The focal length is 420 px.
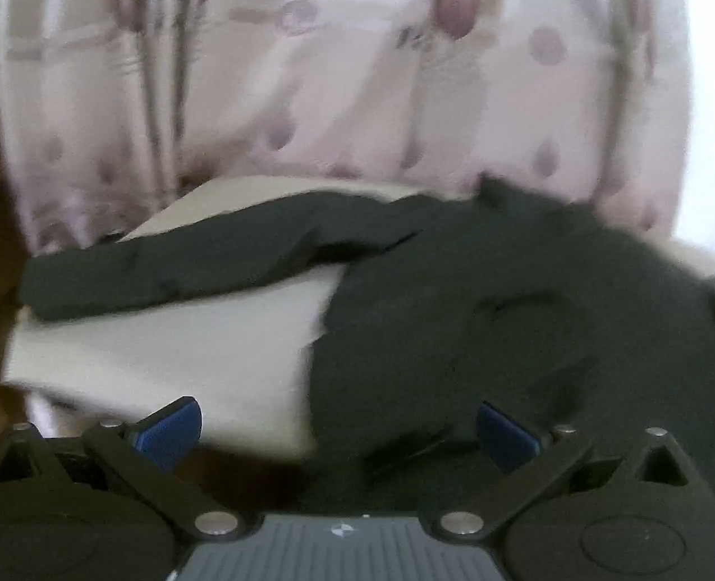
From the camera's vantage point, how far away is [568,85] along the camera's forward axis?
67.5cm

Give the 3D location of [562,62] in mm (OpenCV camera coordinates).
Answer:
(398, -440, 651)

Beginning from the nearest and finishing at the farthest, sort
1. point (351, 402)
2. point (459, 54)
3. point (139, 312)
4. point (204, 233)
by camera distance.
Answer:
point (351, 402) < point (139, 312) < point (204, 233) < point (459, 54)

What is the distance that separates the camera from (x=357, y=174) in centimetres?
79.7

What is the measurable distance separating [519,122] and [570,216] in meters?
0.226

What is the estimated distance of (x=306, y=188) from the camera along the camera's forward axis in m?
0.723

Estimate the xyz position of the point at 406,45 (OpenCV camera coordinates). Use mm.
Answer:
(93, -447, 669)

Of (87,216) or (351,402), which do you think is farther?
(87,216)

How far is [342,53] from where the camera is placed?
26.81 inches

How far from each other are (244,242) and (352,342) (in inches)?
6.84

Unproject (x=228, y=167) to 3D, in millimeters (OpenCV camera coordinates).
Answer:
(-250, -242, 772)

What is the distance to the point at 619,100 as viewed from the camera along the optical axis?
0.656 metres

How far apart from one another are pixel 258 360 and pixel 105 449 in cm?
22.6

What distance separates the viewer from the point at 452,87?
67.5cm

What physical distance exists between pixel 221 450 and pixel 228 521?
0.198 meters

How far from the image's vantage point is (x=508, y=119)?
2.357 feet

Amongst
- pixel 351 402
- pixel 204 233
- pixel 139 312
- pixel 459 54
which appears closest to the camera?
pixel 351 402

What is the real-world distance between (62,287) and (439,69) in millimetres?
651

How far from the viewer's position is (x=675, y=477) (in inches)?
2.63

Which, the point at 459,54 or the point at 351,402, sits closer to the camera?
the point at 351,402

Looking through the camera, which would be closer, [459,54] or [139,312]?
[139,312]

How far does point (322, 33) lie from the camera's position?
25.96 inches

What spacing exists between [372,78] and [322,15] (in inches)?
6.00
